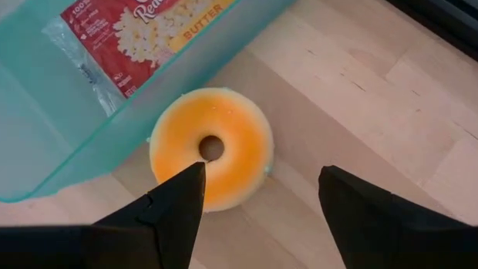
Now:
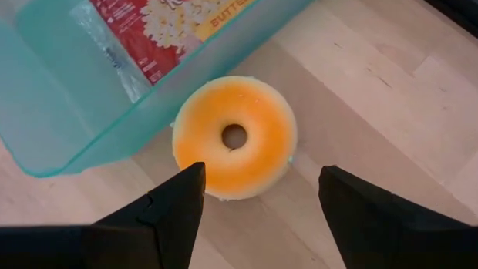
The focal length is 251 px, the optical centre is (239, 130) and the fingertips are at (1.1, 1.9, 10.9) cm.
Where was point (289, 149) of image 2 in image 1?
[266, 158]
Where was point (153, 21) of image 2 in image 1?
[126, 36]
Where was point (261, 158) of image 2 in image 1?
[238, 168]
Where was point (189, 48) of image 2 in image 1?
[163, 62]
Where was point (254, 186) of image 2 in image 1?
[233, 197]
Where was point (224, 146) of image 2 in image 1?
[202, 158]
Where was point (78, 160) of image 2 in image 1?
[54, 179]
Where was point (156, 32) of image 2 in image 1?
[130, 47]
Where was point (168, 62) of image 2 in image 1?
[143, 76]
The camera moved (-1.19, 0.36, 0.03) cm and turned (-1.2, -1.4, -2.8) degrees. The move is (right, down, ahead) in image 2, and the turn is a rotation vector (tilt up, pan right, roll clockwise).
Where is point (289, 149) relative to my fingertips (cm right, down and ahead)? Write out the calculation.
Same point in image 1: (266, 158)
Lens distortion: small
Corrected for the turn = (266, 158) rotated by (1.2, 1.4, 2.8) degrees = (271, 154)
Parallax in x = 271 - 289 = -18 px
Pixels from centre = 271 - 239 = 32 px
Depth = (focal length * move right - pixels from centre * move ahead) / parallax = (251 * (-1.19) - 32 * 0.03) / (-18) = (-298.69 - 0.96) / (-18) = -299.65 / (-18) = 16.6 cm
Right of the camera = (x - centre x) * depth / focal length = (289 - 239) * 16.6 / 251 = 3.3 cm
Down from the camera = (y - centre y) * depth / focal length = (149 - 130) * 16.6 / 251 = 1.3 cm
Offset = (right, down, depth) - fingertips = (3.3, 1.3, 16.6) - (1.1, 1.9, 10.9) = (2.2, -0.6, 5.7) cm
Between the fingers? no
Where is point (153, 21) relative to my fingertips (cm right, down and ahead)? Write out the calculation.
Same point in image 1: (126, 36)
Lens distortion: small
Corrected for the turn = (126, 36) rotated by (1.2, 1.4, 2.8) degrees = (137, 26)
Parallax in x = 137 - 153 = -16 px
Pixels from centre = 137 - 239 = -102 px
Depth = (focal length * move right - pixels from centre * move ahead) / parallax = (251 * (-1.19) - (-102) * 0.03) / (-16) = (-298.69 - (-3.06)) / (-16) = -295.63 / (-16) = 18.5 cm
Right of the camera = (x - centre x) * depth / focal length = (153 - 239) * 18.5 / 251 = -6.3 cm
Down from the camera = (y - centre y) * depth / focal length = (21 - 130) * 18.5 / 251 = -8.0 cm
Offset = (right, down, depth) - fingertips = (-6.3, -8.0, 18.5) - (1.1, 1.9, 10.9) = (-7.4, -9.9, 7.6) cm
Between the fingers? no
